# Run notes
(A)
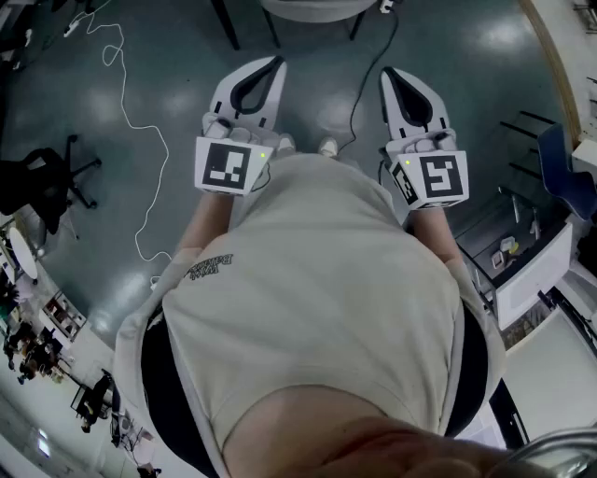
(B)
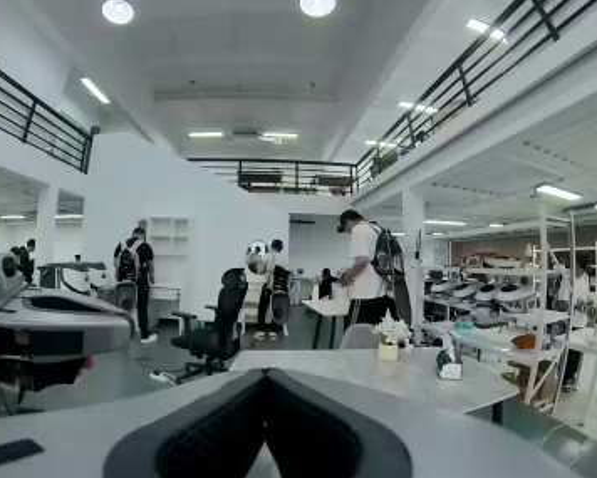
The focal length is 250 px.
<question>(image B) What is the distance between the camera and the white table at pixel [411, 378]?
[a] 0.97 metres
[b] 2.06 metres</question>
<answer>[a] 0.97 metres</answer>
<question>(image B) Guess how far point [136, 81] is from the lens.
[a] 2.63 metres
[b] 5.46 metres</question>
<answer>[b] 5.46 metres</answer>
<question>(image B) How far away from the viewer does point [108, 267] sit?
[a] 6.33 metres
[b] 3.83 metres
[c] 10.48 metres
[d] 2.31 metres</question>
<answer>[b] 3.83 metres</answer>
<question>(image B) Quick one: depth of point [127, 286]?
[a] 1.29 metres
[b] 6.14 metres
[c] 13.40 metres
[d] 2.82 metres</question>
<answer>[d] 2.82 metres</answer>
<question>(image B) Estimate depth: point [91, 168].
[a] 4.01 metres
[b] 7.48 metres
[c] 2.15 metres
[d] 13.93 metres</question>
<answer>[a] 4.01 metres</answer>
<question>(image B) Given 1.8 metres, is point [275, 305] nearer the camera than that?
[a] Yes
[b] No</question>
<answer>[b] No</answer>
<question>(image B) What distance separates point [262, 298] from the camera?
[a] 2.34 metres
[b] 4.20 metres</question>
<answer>[b] 4.20 metres</answer>
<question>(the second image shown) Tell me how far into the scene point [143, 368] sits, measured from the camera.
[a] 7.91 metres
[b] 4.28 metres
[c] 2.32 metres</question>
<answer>[c] 2.32 metres</answer>
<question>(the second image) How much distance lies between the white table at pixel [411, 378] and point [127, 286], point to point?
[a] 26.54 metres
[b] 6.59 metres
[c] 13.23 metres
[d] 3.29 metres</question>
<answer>[d] 3.29 metres</answer>
